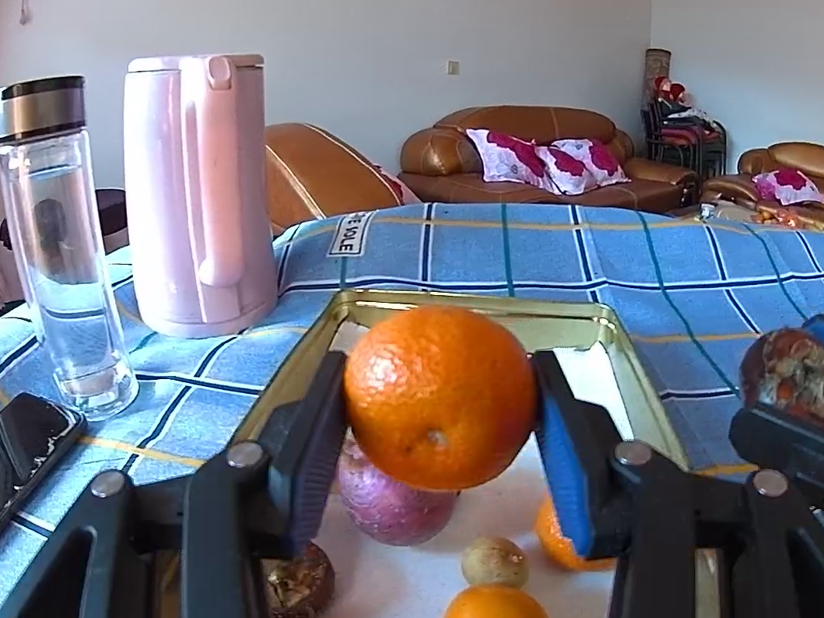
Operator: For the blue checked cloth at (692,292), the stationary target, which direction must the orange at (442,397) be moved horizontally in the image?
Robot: Right.
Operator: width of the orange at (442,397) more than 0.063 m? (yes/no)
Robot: No.
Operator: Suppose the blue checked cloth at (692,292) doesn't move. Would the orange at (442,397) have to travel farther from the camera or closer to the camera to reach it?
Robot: Farther.
